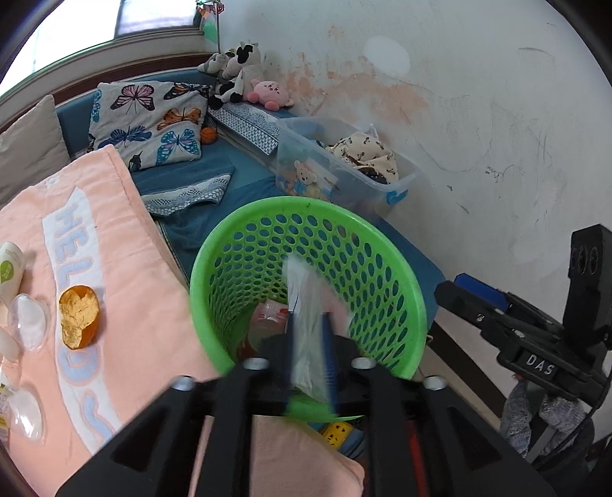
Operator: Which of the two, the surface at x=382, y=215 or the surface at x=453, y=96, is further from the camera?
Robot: The surface at x=382, y=215
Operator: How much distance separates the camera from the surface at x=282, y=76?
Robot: About 879 millimeters
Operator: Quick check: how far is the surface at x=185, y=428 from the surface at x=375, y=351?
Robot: About 293 millimeters
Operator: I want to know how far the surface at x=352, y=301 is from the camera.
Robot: About 384 millimeters
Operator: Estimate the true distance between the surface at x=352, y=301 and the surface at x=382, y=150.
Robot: About 497 millimeters
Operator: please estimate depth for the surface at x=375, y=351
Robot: About 298 millimeters
